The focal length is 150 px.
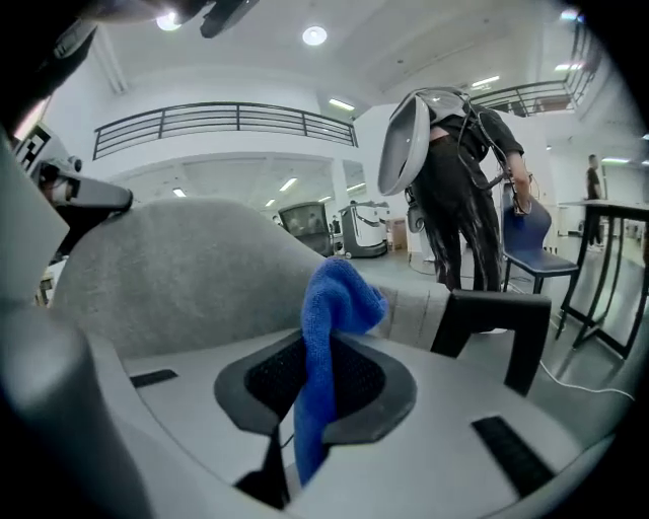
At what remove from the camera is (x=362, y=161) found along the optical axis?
384.3 centimetres

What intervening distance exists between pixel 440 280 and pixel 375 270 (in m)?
1.524

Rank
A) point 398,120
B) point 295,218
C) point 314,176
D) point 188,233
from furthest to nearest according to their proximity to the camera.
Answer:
point 314,176, point 295,218, point 398,120, point 188,233

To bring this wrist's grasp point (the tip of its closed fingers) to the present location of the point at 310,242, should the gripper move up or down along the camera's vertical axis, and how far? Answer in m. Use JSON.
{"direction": "up", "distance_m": 0.190}

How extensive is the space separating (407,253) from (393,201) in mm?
1353

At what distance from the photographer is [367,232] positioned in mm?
2872

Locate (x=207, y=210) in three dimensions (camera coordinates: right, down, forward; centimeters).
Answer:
(-14.7, -5.7, 16.4)

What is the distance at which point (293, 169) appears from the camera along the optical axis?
4214 mm

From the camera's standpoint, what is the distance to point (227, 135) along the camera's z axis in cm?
213.8

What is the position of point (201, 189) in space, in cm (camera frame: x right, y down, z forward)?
(-358.3, -194.5, 359.8)

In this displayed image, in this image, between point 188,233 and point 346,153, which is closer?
point 188,233

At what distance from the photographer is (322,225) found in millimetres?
1589

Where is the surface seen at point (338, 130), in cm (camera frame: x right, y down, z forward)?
(42.6, -358.3, 367.0)

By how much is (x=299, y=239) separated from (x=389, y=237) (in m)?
2.253

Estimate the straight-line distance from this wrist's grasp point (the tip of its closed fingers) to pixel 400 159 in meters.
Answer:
0.846

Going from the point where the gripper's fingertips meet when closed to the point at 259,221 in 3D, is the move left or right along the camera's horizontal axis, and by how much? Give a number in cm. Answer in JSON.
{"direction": "left", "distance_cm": 7.8}

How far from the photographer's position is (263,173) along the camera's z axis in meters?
3.952

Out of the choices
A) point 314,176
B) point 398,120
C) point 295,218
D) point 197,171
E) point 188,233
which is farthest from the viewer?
point 314,176

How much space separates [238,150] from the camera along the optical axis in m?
2.304

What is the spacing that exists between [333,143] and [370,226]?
243.9 cm

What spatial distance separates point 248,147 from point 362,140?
3023 millimetres

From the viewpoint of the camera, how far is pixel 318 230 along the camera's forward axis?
63.73 inches

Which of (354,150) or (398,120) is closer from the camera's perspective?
(398,120)

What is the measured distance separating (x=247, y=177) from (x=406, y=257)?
457.7 cm

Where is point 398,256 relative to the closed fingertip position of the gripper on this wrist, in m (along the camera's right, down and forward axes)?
(1.421, -0.019, 2.629)

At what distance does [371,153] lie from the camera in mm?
3502
